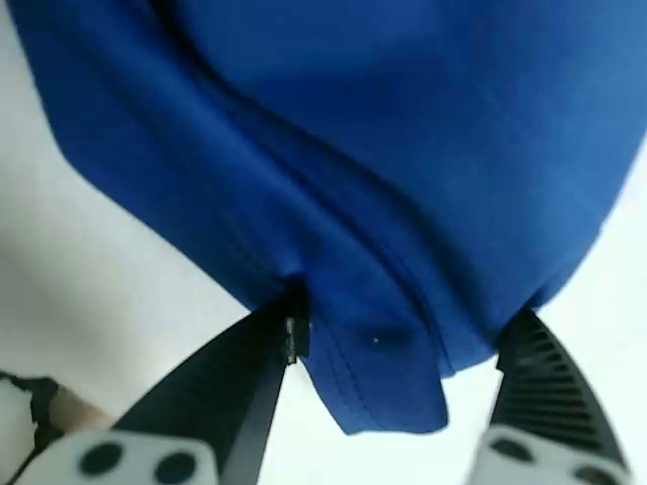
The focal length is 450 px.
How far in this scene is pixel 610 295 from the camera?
10.8 centimetres

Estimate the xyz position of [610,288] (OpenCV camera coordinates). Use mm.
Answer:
(65, 11, 108)

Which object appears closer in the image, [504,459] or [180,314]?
[504,459]

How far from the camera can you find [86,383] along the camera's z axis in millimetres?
136

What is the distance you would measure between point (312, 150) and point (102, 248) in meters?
0.059

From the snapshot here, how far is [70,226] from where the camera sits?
0.113m

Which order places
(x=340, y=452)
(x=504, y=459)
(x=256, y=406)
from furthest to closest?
(x=340, y=452), (x=256, y=406), (x=504, y=459)

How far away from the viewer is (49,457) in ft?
0.232

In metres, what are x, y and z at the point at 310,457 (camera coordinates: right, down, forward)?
(-0.007, 0.068, 0.145)

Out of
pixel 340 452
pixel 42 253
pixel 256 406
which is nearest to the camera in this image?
pixel 256 406

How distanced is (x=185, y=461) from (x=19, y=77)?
0.086 m

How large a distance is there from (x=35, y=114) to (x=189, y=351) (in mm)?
69

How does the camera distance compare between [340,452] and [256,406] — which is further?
[340,452]

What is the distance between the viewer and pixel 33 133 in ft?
0.337

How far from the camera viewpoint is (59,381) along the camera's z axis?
0.445ft

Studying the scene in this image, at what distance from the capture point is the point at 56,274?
0.120 m

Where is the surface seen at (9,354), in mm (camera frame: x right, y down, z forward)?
(-95, 33, 134)

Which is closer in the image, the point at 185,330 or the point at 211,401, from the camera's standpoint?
the point at 211,401

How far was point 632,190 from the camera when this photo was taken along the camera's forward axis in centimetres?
10.0

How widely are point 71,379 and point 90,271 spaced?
0.131ft

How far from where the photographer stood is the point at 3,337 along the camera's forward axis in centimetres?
13.2

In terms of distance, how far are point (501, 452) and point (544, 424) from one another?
13 millimetres

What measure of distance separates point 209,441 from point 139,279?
0.054m
